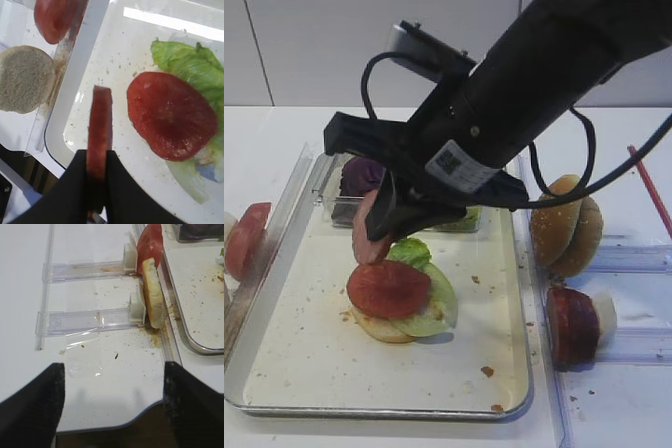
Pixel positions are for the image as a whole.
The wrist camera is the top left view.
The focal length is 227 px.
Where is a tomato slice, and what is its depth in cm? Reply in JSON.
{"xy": [171, 122], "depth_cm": 18.6}
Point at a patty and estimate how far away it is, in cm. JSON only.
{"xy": [100, 122], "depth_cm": 10.0}
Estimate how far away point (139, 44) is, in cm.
23.5
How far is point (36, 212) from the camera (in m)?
0.067
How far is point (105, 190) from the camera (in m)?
0.094
